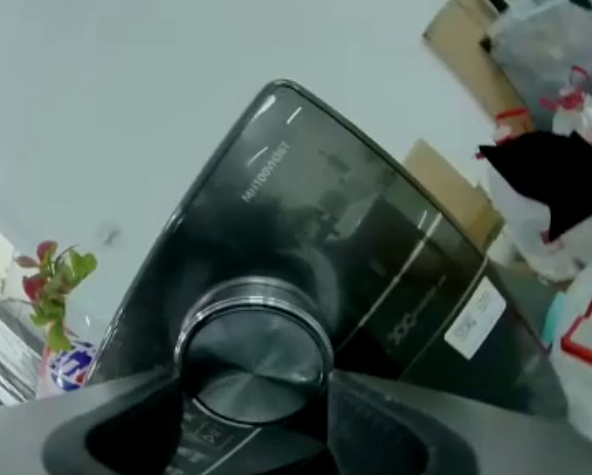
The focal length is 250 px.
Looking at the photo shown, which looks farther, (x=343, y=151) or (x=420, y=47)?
(x=420, y=47)

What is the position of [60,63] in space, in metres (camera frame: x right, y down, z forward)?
(-0.899, -0.730, 0.622)

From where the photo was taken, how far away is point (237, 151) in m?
0.10

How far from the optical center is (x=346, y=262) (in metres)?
0.11

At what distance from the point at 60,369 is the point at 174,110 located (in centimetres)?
83.4

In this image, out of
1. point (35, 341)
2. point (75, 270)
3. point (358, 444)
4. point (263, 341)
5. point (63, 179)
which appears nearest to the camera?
point (358, 444)

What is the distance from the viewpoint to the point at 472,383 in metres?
0.13

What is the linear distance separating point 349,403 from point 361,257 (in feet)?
0.19

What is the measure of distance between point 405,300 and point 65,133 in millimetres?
1185

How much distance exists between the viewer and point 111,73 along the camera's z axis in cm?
68.3

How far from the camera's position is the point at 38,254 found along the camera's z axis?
0.18 metres

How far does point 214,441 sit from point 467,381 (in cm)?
15.1

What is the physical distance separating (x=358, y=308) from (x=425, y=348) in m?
0.05

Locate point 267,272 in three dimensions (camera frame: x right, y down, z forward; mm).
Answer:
(-12, 14, 102)

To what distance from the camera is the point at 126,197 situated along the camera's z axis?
79.4 centimetres

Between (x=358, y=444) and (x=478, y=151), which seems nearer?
(x=358, y=444)

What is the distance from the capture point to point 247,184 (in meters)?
0.10

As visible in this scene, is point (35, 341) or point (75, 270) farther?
point (35, 341)

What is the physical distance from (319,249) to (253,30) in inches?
38.41

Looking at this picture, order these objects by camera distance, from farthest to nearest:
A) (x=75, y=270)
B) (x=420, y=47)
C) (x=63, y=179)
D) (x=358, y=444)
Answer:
(x=420, y=47)
(x=63, y=179)
(x=75, y=270)
(x=358, y=444)

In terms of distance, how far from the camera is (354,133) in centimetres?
10.2

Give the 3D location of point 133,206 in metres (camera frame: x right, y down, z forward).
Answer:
(-0.598, -0.125, 0.805)

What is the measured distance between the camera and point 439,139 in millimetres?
901
